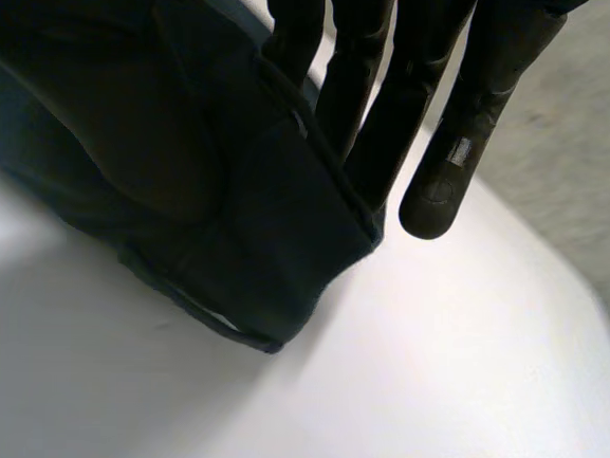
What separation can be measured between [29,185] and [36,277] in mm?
33

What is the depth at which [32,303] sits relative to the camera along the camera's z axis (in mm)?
118

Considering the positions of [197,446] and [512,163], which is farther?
[512,163]

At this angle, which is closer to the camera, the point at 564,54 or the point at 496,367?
the point at 496,367

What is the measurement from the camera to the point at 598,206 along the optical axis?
569 millimetres

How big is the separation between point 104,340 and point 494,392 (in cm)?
22.2

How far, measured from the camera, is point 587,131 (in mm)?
542

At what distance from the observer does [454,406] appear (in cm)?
21.5

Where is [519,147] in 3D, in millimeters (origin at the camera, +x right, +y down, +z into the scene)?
(299, -114, 580)

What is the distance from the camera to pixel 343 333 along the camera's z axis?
196 mm

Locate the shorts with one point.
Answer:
(260,251)

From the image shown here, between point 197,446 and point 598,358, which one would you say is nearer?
point 197,446

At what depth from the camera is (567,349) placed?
1.226 ft

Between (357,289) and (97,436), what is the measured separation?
5.80 inches

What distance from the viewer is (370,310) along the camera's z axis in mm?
222

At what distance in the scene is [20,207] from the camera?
131 millimetres

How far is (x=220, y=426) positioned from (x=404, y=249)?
0.650ft

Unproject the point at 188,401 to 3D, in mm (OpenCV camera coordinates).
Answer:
(-36, 54, 129)
